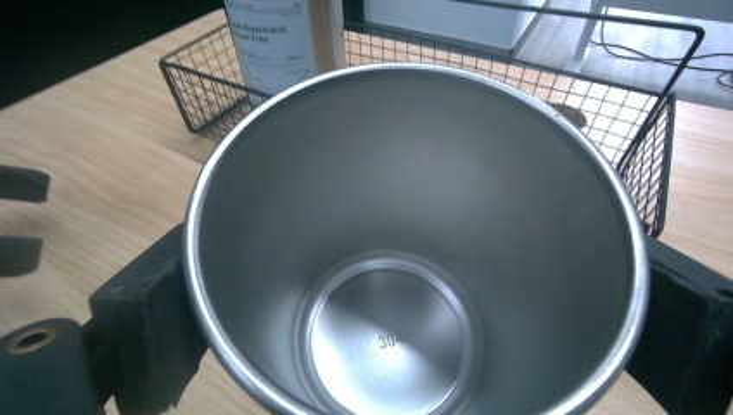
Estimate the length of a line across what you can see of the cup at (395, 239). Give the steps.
Actual size ≈ 7.9 cm
Opposite edges: (184, 239), (643, 239)
Size in the image = 643 - 184 = 459 px
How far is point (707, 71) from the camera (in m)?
1.64
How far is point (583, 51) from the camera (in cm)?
163.7
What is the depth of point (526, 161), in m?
0.09
